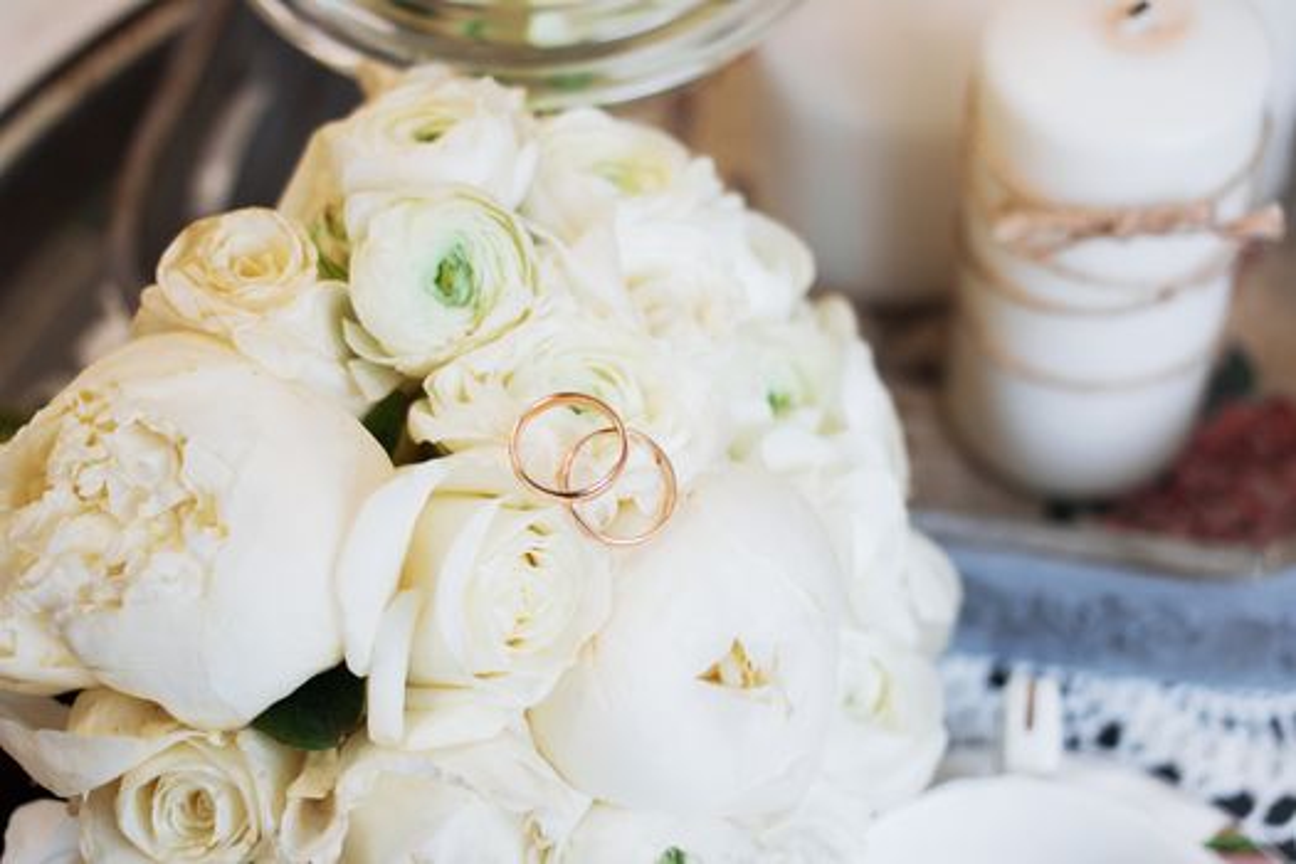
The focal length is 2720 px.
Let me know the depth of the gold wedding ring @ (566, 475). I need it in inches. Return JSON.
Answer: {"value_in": 18.6}
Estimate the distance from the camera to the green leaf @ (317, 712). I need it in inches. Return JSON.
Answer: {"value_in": 18.8}
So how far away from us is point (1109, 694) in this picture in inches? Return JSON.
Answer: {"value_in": 24.3}
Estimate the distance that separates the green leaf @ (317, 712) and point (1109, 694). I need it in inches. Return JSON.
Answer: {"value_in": 8.4}
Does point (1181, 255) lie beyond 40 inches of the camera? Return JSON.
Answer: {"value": false}
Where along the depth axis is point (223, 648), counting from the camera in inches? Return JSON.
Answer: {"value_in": 17.8}
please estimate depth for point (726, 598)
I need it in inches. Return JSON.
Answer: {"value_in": 18.6}
